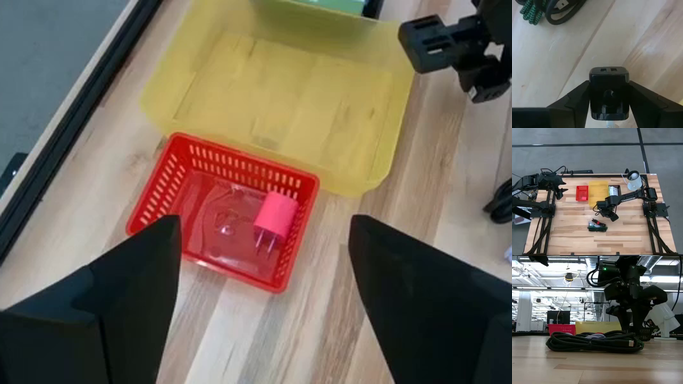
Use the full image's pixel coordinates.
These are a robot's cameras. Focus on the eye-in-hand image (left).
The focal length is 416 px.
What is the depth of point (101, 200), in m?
0.451
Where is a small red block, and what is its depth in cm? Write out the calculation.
Location: (272, 221)
Endpoints: (269, 230), (284, 195)
Size in the image = √((284 − 269)² + (230 − 195)²) = 38 px
True size ≈ 3.7 cm
Distance = focal length × true size / size in the image = 416 × 3.7 / 38 = 40.5 cm
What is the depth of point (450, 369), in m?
0.066
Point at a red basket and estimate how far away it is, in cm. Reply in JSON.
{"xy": [227, 210], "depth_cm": 43.3}
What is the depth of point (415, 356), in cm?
7.7
